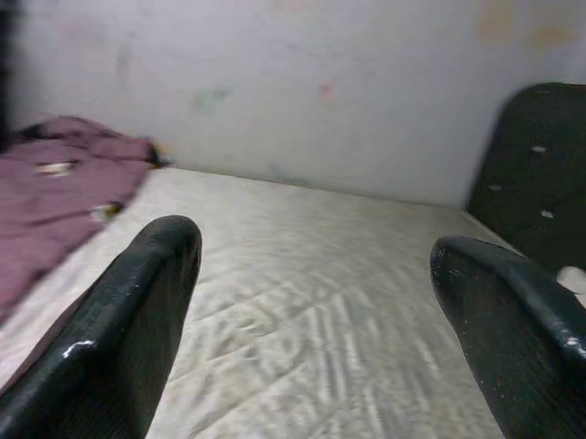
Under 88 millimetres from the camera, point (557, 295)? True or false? true
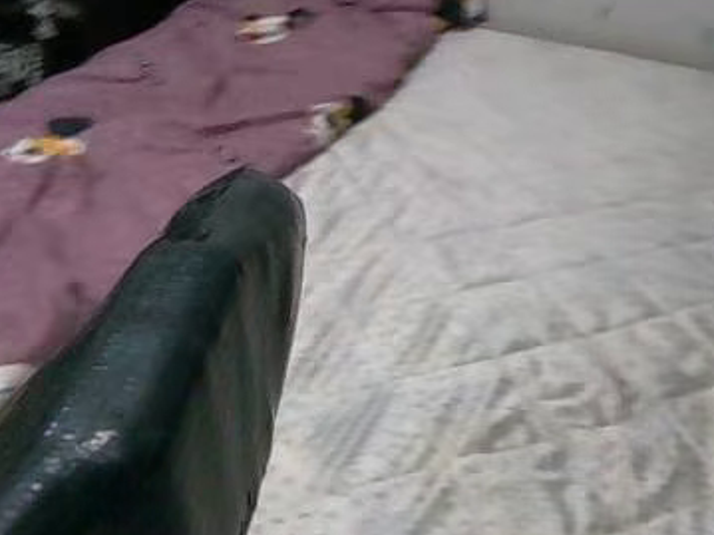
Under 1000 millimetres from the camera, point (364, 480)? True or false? true
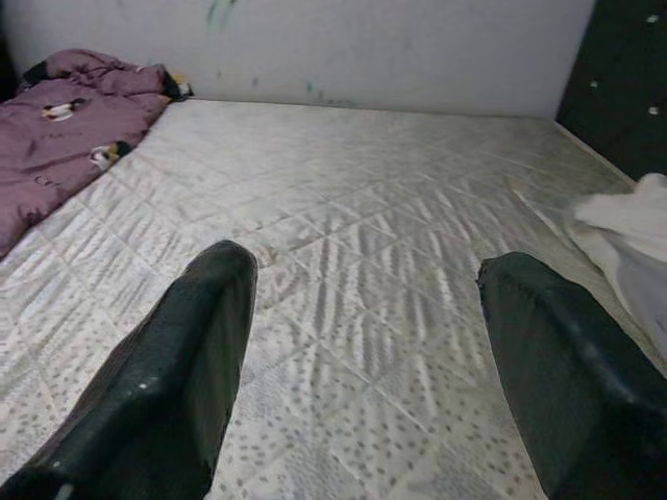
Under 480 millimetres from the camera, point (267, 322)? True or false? false
